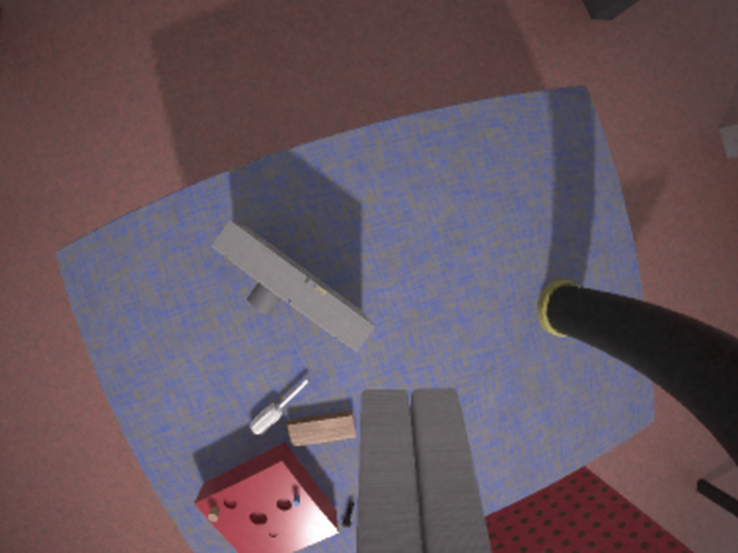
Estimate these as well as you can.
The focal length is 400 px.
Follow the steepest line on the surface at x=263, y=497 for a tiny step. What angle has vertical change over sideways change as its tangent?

0°

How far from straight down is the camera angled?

8°

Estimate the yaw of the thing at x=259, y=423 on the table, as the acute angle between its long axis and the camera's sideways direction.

43°

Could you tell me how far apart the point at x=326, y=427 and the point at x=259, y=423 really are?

10 centimeters

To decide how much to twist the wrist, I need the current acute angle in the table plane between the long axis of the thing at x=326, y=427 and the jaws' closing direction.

7°

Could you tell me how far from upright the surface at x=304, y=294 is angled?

89°

